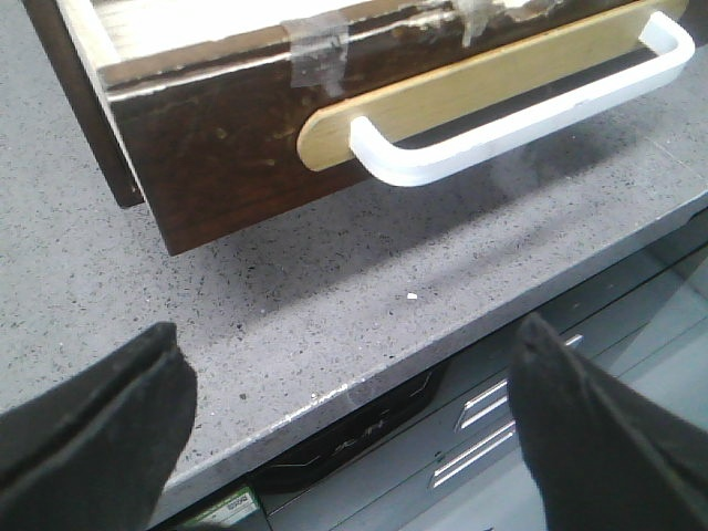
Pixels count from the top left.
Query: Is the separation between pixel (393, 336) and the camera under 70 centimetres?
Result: Yes
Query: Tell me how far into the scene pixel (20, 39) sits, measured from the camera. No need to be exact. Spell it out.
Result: Forty-eight centimetres
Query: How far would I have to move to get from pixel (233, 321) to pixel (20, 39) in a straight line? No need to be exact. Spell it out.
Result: Thirty-six centimetres
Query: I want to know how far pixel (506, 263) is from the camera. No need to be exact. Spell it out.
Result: Thirty-four centimetres
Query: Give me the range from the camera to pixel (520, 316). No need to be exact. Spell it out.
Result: Thirty-six centimetres
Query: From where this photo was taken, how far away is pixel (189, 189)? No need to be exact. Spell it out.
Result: Nineteen centimetres
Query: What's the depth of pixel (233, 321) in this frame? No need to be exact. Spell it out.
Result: Thirty-one centimetres
